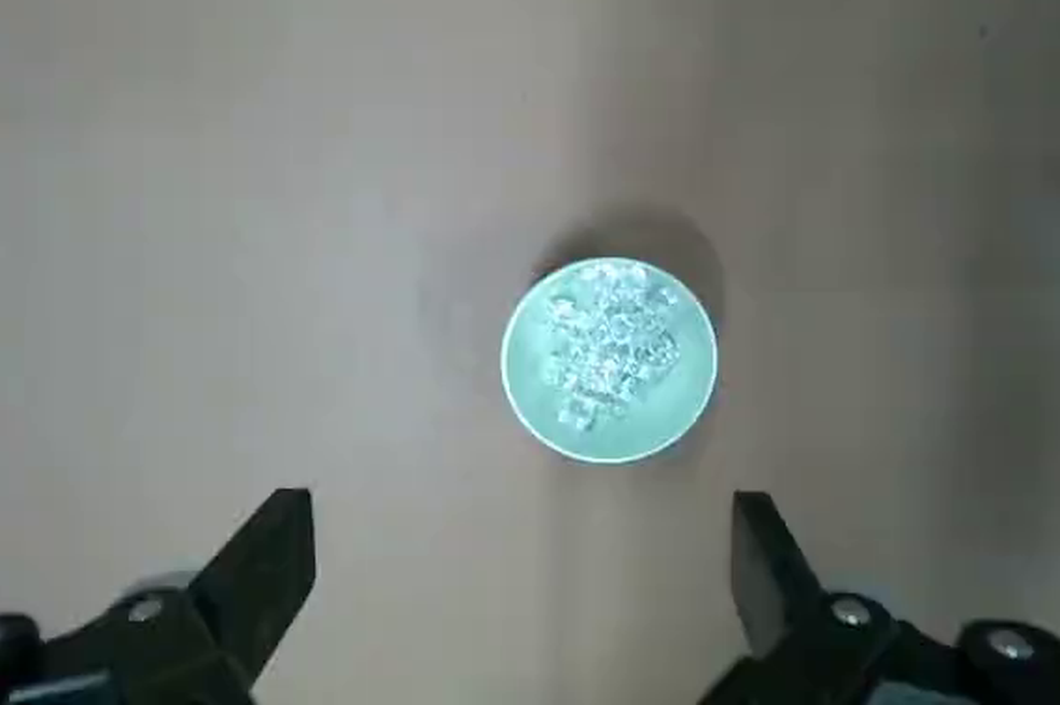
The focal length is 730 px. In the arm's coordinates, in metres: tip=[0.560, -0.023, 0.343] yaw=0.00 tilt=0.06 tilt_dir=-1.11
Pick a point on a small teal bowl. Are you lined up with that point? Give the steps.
Small teal bowl: at (676, 401)
Where the gripper would land: (547, 253)
Error right in the picture ≈ 0.084 m
Error up in the picture ≈ -0.095 m
Picture right, in the arm's axes = (cos(yaw), sin(yaw)) = (cos(0.00), sin(0.00)) = (1.000, 0.000)
Picture up, in the arm's axes = (-sin(yaw), cos(yaw)) = (0.000, 1.000)
Move = error right × picture right + error up × picture up = 0.084 × (1.000, 0.000) + (-0.095) × (0.000, 1.000) = (0.084, -0.095) m
Goal = tip + move = (0.560, -0.023) + (0.084, -0.095) = (0.644, -0.118) m
Length of the move = √(0.084² + (-0.095)²) = 0.127 m
Lined up (within 0.02 m)? 0.127 ≥ 0.02, so no
